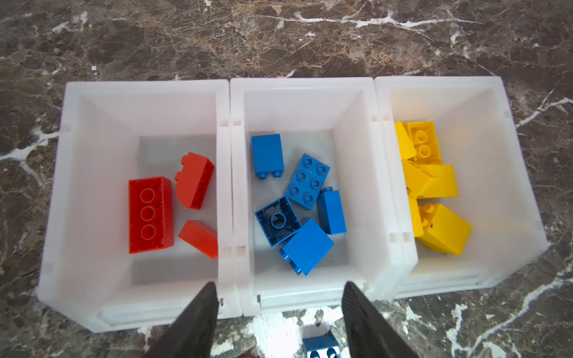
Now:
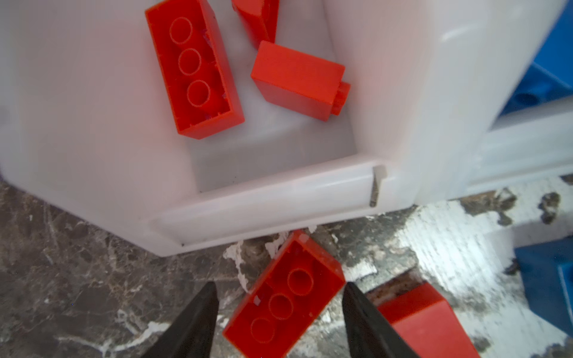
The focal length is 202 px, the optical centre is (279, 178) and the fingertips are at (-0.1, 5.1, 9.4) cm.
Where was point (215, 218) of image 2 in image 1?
[137, 313]
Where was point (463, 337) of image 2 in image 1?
out of view
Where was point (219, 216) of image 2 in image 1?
[140, 313]
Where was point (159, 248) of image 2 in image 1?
[95, 327]
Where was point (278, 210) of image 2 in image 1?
[174, 312]
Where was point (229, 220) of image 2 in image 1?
[145, 315]
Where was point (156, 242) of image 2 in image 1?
[96, 324]
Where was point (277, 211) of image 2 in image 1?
[173, 313]
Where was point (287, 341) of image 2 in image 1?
out of view
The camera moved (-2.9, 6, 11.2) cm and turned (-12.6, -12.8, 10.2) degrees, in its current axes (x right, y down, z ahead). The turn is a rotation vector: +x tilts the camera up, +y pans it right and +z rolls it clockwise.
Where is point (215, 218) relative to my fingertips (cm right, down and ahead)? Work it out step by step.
Same point in image 1: (137, 313)
Lens distortion: small, but non-square pixels can throw off triangulation
Depth ≈ 8.5 cm
Right of the camera = (x - centre x) · depth / focal length = (215 - 279) · 8.5 / 202 = -2.7 cm
Down from the camera = (y - centre y) · depth / focal length = (218 - 178) · 8.5 / 202 = 1.7 cm
From the fingertips = (right, down, depth) - fingertips = (-2.7, 1.7, 8.5) - (-0.1, 5.1, 9.4) = (-2.6, -3.4, -0.9) cm
Would closing now pinch that exact spot? no
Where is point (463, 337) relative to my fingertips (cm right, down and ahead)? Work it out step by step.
Same point in image 1: out of view, so can't triangulate
Depth ≈ 9.5 cm
Right of the camera ≈ 8.7 cm
Down from the camera ≈ 7.0 cm
From the fingertips = (right, down, depth) - fingertips = (8.7, 7.0, 9.5) - (-0.1, 5.1, 9.4) = (8.8, 1.9, 0.1) cm
Would closing now pinch that exact spot? no
